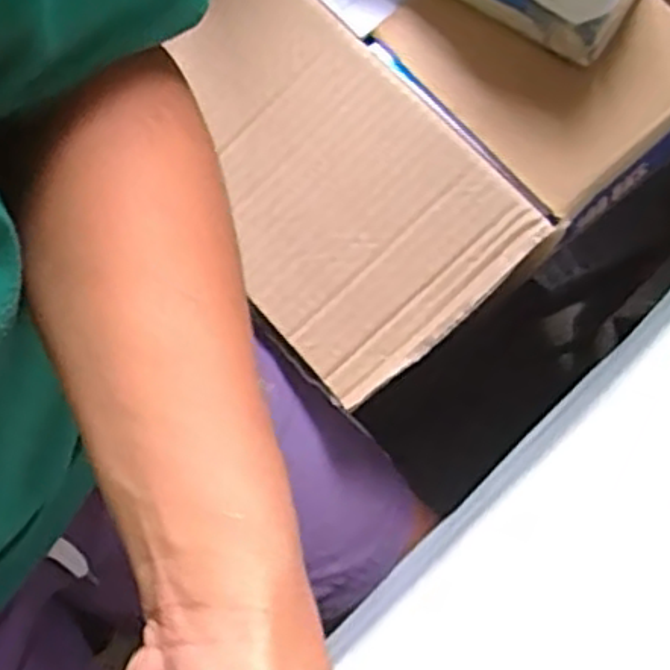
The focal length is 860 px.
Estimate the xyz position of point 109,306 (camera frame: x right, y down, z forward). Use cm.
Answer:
(-6.8, -0.8, 25.5)

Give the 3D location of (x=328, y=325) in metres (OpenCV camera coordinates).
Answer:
(-0.004, -0.006, 0.461)

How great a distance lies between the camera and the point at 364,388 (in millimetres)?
458

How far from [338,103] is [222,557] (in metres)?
0.30

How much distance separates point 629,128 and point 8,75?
0.34 meters

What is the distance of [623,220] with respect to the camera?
0.74 metres

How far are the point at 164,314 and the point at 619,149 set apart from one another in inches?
11.80

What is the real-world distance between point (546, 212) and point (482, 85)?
81mm

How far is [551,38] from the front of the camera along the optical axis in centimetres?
46.2

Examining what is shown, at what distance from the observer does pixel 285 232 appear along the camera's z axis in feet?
1.54

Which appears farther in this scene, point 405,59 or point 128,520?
point 405,59

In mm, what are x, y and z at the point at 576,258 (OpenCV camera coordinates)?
(203, -67, 754)

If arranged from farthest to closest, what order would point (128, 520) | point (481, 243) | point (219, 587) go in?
1. point (481, 243)
2. point (128, 520)
3. point (219, 587)

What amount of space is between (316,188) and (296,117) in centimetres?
4.1

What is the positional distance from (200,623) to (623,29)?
400 millimetres

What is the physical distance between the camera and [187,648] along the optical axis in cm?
21.5

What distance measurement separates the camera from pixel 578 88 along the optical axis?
1.535 ft

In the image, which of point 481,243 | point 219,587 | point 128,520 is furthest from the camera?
point 481,243

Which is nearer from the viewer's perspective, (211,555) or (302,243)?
(211,555)

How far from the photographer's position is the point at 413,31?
0.47 m

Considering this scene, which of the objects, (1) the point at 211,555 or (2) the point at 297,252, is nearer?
(1) the point at 211,555

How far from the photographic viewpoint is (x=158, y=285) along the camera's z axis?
256 millimetres

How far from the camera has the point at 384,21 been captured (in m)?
0.47
